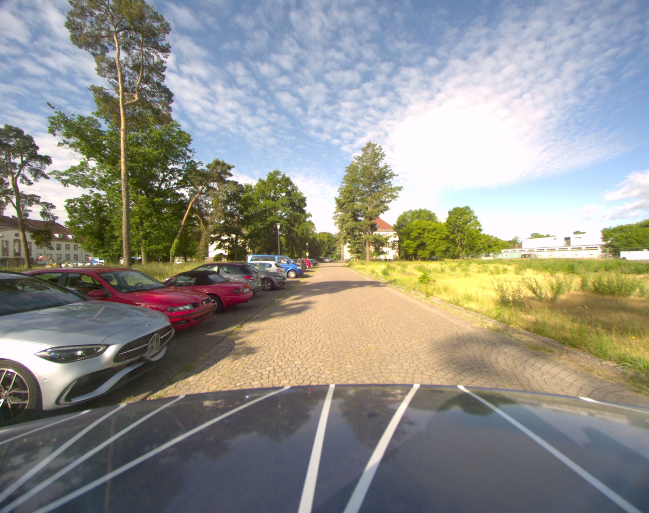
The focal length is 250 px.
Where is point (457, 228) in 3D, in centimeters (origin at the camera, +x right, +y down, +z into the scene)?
(2784, -576, 5099)

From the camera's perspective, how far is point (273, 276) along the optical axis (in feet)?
41.7

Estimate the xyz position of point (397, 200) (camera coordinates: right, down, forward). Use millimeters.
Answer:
(18269, -13705, 61167)

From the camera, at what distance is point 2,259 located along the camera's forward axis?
76.9 meters

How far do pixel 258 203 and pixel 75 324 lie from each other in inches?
2228

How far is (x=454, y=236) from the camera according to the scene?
4809cm

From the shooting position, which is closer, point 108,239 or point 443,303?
point 443,303

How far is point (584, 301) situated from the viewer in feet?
25.3

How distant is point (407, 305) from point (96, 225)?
71.2m

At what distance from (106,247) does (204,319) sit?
70866mm

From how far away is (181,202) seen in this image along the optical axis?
164 feet

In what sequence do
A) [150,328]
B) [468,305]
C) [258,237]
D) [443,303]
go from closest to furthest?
[150,328], [468,305], [443,303], [258,237]

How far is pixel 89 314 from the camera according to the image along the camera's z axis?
158 inches

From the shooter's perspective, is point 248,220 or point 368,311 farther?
point 248,220

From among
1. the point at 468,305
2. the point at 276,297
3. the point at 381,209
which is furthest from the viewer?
the point at 381,209

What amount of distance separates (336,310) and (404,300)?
11.0 feet

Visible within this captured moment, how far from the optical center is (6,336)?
2.81 meters

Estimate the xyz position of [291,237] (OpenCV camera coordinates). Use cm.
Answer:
(-907, -524, 7009)

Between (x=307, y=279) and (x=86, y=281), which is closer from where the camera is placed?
(x=86, y=281)

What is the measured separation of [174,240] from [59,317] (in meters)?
46.6

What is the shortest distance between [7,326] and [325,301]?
768 cm

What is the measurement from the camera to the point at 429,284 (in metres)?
11.5

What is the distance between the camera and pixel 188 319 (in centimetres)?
514
